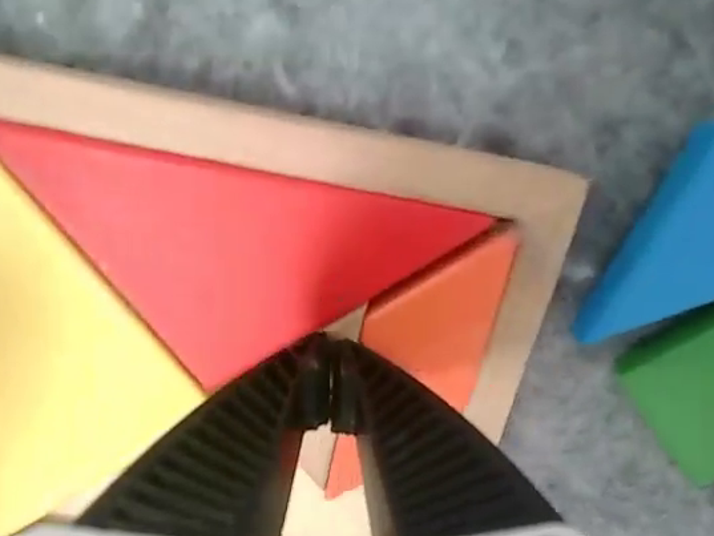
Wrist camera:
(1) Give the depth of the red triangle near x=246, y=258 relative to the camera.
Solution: 0.118 m
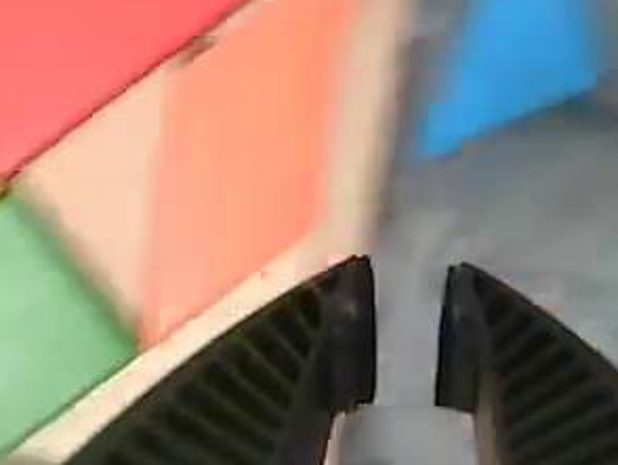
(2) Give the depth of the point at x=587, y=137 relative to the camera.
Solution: 0.164 m
